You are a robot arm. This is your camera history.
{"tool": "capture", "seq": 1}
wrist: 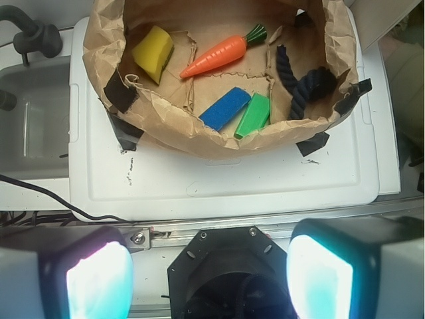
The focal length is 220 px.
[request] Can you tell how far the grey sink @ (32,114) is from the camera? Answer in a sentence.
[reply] The grey sink @ (32,114) is at a depth of 0.333 m.
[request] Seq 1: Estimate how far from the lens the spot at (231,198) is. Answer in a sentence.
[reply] The spot at (231,198) has a depth from the camera of 0.276 m.
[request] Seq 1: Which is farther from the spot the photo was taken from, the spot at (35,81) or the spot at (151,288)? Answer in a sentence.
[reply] Between the spot at (35,81) and the spot at (151,288), the more distant from the lens is the spot at (35,81).
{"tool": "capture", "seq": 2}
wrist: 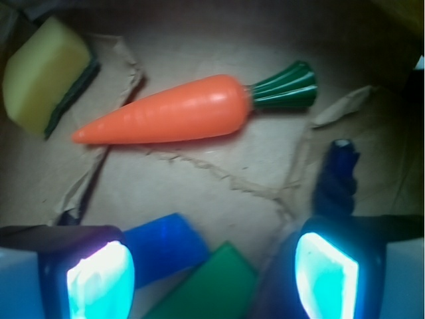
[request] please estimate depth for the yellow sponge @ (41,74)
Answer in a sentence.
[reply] The camera depth at the yellow sponge @ (41,74) is 0.108 m.
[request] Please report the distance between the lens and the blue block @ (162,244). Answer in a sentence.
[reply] In this image, the depth of the blue block @ (162,244) is roughly 0.099 m.
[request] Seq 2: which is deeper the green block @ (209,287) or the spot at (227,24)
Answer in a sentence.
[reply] Between the green block @ (209,287) and the spot at (227,24), the one lying at greater depth is the spot at (227,24).
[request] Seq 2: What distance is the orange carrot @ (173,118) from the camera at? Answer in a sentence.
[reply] The orange carrot @ (173,118) lies at roughly 0.100 m from the camera.
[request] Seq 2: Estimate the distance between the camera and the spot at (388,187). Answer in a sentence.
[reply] The camera depth at the spot at (388,187) is 0.096 m.
